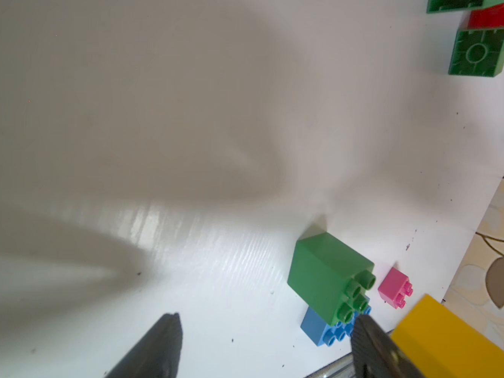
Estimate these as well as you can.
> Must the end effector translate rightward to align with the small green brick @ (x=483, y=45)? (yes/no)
Yes.
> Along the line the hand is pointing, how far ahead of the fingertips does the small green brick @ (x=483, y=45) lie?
Around 6.1 inches to go.
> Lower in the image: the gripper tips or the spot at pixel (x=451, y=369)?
The spot at pixel (x=451, y=369) is lower in the image.
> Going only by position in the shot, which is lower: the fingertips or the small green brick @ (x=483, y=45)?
The fingertips are lower in the shot.
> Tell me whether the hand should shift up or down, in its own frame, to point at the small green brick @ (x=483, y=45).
Move up.
